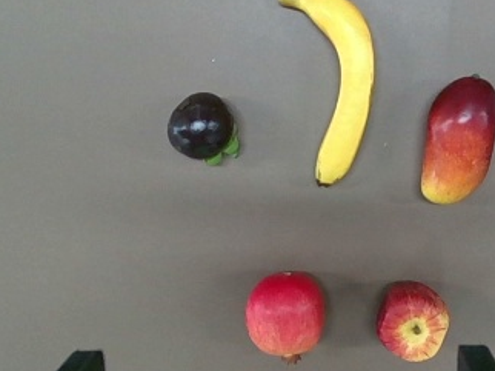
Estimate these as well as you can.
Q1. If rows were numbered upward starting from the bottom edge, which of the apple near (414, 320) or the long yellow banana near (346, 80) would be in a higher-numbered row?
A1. the long yellow banana

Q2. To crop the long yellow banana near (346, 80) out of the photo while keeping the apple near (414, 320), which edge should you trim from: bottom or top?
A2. top

